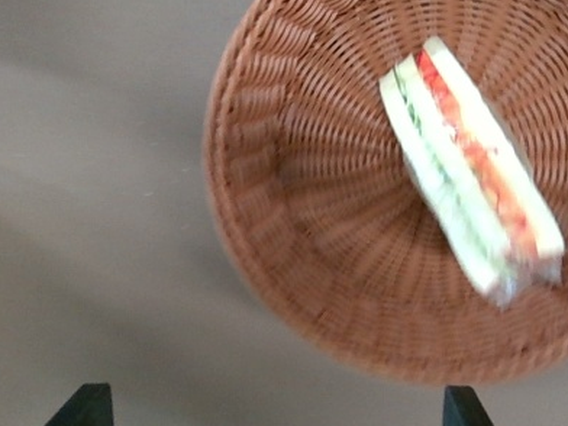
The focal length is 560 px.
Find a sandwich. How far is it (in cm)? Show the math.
Position in the image: (474, 184)
Endpoints: (424, 198), (514, 149)
Size in the image = sqrt((514 - 424)^2 + (198 - 149)^2) = 102 px
Actual size: about 5.2 cm
Depth = focal length * actual size / size in the image = 560 * 5.2 / 102 = 28.5 cm
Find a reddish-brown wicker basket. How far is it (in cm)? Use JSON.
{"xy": [290, 176], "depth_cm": 39.2}
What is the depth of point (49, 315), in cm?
46.0
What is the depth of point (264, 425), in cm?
46.2
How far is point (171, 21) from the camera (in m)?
0.384
